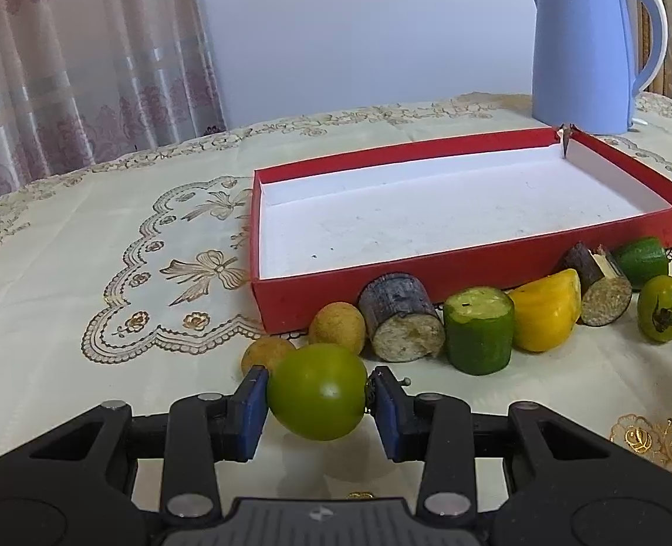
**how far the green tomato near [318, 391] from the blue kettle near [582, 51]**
55.8 centimetres

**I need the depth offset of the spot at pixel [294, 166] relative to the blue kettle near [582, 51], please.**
-7.0 centimetres

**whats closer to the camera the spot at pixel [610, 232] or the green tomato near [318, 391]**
the green tomato near [318, 391]

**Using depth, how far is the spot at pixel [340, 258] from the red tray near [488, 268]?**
10.2 centimetres

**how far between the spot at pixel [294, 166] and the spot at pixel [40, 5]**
83.8 centimetres

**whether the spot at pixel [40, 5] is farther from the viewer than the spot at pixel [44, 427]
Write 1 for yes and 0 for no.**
1

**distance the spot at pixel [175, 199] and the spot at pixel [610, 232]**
40.0 centimetres

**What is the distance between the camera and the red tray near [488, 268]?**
23.1 centimetres

